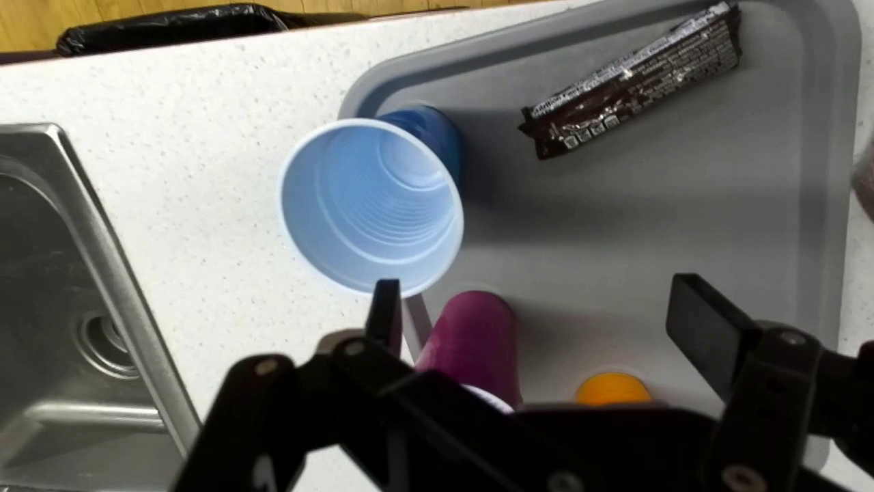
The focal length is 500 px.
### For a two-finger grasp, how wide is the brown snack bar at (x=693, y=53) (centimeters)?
Approximately 3.2cm

